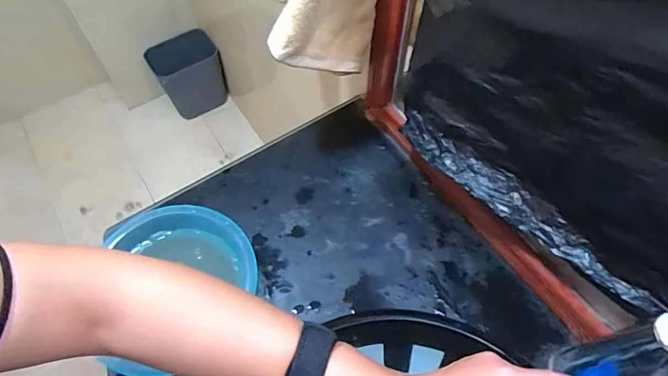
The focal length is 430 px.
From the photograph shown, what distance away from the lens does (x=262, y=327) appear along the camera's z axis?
281 millimetres

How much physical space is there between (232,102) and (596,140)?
65.14 inches

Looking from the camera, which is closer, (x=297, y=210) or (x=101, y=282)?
(x=101, y=282)

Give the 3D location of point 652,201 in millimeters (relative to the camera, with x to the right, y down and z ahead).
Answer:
(253, 11, 345)

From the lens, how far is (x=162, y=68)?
1.523 meters

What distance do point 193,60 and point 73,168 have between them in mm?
745

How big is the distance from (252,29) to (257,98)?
33.5 cm

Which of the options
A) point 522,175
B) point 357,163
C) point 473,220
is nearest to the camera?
point 522,175

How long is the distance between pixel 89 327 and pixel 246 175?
1.389ft

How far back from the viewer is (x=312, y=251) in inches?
23.40

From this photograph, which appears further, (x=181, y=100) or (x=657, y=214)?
(x=181, y=100)

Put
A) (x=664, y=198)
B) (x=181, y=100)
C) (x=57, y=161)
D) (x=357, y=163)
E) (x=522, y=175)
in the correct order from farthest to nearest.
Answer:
(x=57, y=161)
(x=181, y=100)
(x=357, y=163)
(x=522, y=175)
(x=664, y=198)

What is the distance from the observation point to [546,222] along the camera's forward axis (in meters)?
0.467

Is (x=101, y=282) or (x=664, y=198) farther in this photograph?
(x=664, y=198)

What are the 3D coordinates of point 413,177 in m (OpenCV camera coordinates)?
(0.118, -0.015, 0.646)

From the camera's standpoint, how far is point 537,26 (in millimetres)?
366

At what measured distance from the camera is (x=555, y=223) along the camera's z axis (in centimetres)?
46.2

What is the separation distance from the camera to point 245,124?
73.96 inches

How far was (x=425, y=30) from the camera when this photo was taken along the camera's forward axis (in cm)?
51.1

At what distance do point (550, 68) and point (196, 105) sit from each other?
148.1 cm

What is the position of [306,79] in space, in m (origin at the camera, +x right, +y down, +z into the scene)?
(-0.115, -0.451, 1.803)

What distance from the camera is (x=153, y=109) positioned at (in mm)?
1779

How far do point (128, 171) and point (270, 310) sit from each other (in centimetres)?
175.1
